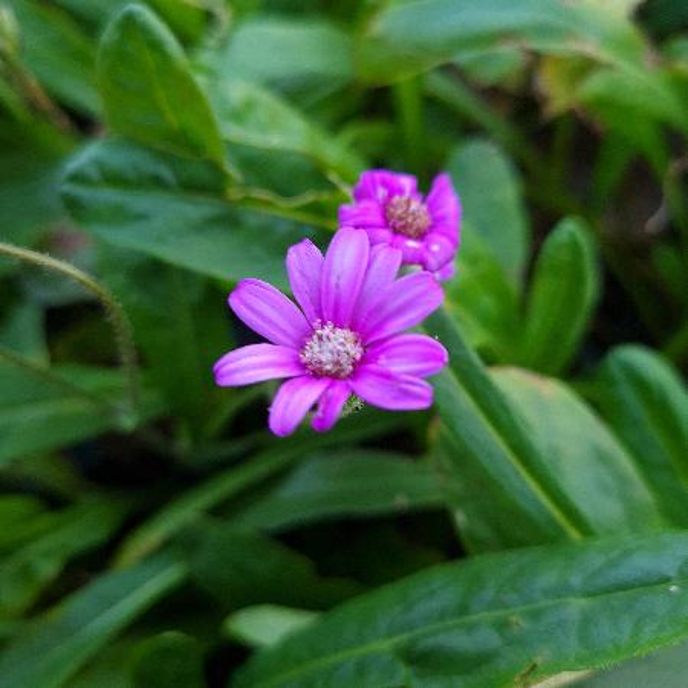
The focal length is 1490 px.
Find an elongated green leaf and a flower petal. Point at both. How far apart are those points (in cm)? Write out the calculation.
Elongated green leaf: at (243, 480), depth ≈ 20.6 cm
Flower petal: at (343, 274), depth ≈ 14.9 cm
Gap across the image ≈ 2.9 cm
Depth gap = 20.6 - 14.9 = 5.7 cm
Distance = √(gap across the image² + depth gap²) = √(2.9² + 5.7²) = 6.4 cm
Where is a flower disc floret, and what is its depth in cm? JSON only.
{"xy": [332, 352], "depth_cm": 15.0}
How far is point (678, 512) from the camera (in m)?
0.18
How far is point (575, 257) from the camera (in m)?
0.19
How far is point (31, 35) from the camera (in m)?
0.23
